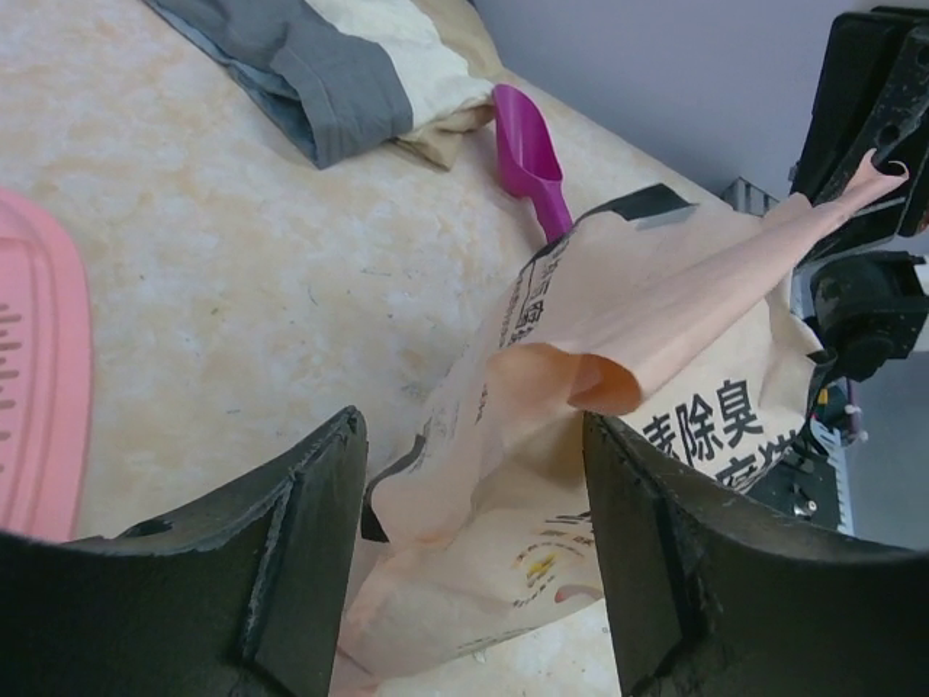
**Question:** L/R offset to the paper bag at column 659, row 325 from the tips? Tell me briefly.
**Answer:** Maybe 3.8 cm to the right.

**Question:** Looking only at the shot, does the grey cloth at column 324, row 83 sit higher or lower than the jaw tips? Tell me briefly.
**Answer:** In the shot, the grey cloth at column 324, row 83 appears higher than the jaw tips.

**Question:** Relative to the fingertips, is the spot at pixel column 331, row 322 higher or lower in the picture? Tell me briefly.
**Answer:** In the picture, the spot at pixel column 331, row 322 appears higher than the fingertips.

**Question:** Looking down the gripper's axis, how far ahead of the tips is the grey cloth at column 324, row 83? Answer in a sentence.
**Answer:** It's 36.2 cm.

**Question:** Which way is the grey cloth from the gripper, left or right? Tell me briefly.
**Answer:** left

